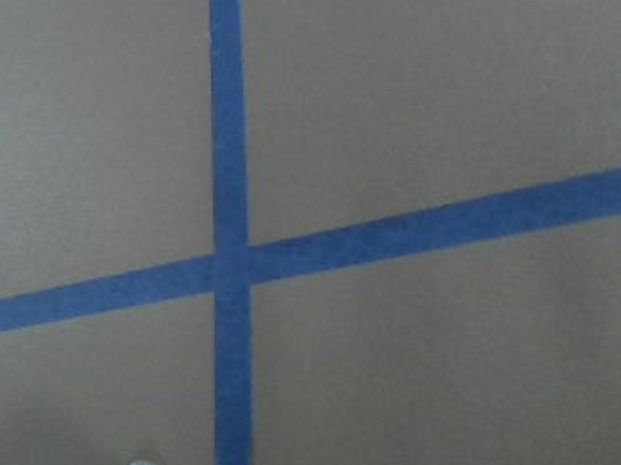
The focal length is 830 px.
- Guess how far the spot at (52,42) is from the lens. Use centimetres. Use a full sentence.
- From the viewpoint of this photo, the spot at (52,42) is 26.6cm away.
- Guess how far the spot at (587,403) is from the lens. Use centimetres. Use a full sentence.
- From the viewpoint of this photo, the spot at (587,403) is 16.5cm away.
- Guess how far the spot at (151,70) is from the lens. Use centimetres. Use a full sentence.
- From the viewpoint of this photo, the spot at (151,70) is 24.4cm away.
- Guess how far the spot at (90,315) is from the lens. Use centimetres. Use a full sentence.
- From the viewpoint of this photo, the spot at (90,315) is 22.3cm away.
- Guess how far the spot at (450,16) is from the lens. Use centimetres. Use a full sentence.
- From the viewpoint of this photo, the spot at (450,16) is 20.7cm away.
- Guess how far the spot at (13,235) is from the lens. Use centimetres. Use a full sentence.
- From the viewpoint of this photo, the spot at (13,235) is 24.5cm away.
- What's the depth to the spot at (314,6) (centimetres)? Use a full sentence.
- From where the picture was taken, the spot at (314,6) is about 22.6cm away.
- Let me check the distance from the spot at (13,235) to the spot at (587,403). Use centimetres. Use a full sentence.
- The vector from the spot at (13,235) to the spot at (587,403) has a length of 16.8cm.
